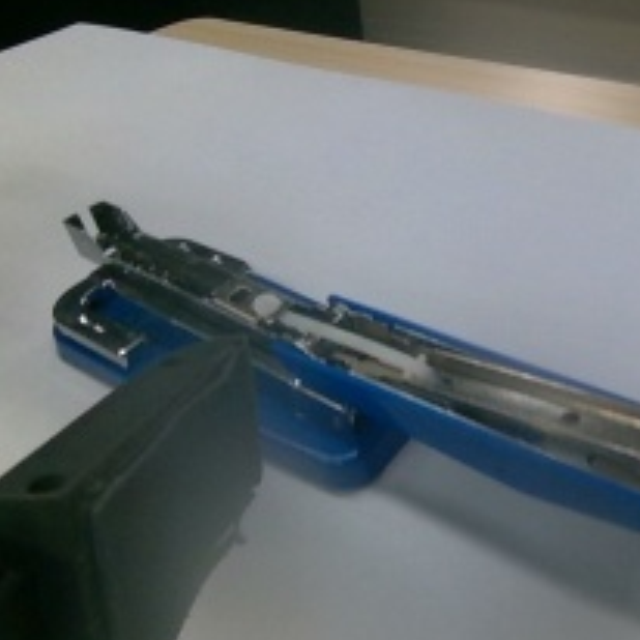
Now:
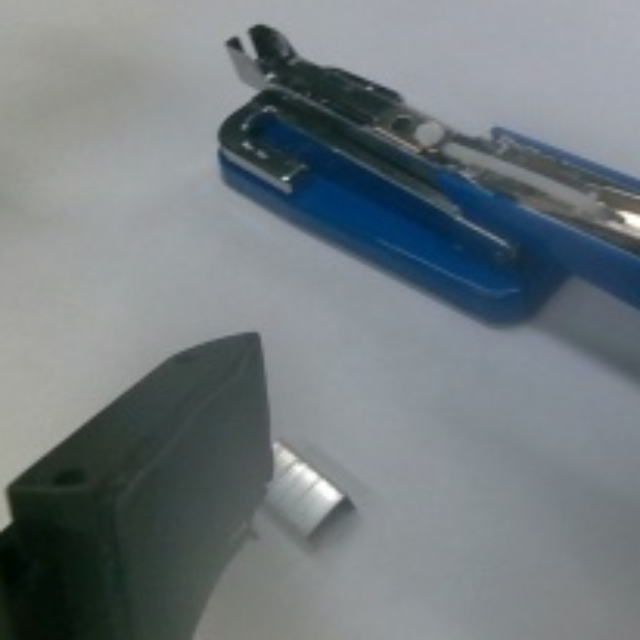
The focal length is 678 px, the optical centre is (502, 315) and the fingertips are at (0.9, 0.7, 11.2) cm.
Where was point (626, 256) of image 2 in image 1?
[453, 417]
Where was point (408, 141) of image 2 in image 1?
[245, 312]
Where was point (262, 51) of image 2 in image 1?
[104, 227]
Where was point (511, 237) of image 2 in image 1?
[346, 402]
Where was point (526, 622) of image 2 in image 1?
out of view
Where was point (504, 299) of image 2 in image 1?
[344, 465]
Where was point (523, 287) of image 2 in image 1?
[362, 452]
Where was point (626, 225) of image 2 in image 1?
[451, 386]
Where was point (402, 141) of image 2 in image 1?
[239, 312]
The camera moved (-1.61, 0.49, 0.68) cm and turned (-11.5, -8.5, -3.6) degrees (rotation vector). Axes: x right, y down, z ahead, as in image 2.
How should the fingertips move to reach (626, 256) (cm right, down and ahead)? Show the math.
In image 1: (453, 417)
Lens distortion: small
Corrected for the turn = (453, 417) rotated by (11.5, 8.5, 3.6) degrees = (552, 280)
Parallax in x = 552 − 626 = -74 px
Pixels from centre = 552 − 502 = 50 px
Depth = (focal length × move right − pixels from centre × move ahead) ÷ parallax = (678 × (-1.61) − 50 × 0.68) ÷ (-74) = (-1091.58 − 34) ÷ (-74) = -1125.58 ÷ (-74) = 15.2 cm
Right of the camera = (x − centre x) × depth ÷ focal length = (626 − 502) × 15.2 ÷ 678 = 2.8 cm
Down from the camera = (y − centre y) × depth ÷ focal length = (256 − 315) × 15.2 ÷ 678 = -1.3 cm
From the fingertips = (right, down, depth) − fingertips = (2.8, -1.3, 15.2) − (0.9, 0.7, 11.2) = (1.9, -2.0, 4.0) cm
Between the fingers? no
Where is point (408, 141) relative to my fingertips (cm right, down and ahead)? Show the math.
In image 1: (245, 312)
Lens distortion: small
Corrected for the turn = (245, 312) rotated by (11.5, 8.5, 3.6) degrees = (355, 164)
Parallax in x = 355 − 408 = -53 px
Pixels from centre = 355 − 502 = -147 px
Depth = (focal length × move right − pixels from centre × move ahead) ÷ parallax = (678 × (-1.61) − (-147) × 0.68) ÷ (-53) = (-1091.58 − (-99.96)) ÷ (-53) = -991.62 ÷ (-53) = 18.7 cm
Right of the camera = (x − centre x) × depth ÷ focal length = (408 − 502) × 18.7 ÷ 678 = -2.6 cm
Down from the camera = (y − centre y) × depth ÷ focal length = (141 − 315) × 18.7 ÷ 678 = -4.8 cm
From the fingertips = (right, down, depth) − fingertips = (-2.6, -4.8, 18.7) − (0.9, 0.7, 11.2) = (-3.5, -5.5, 7.5) cm
Between the fingers? no
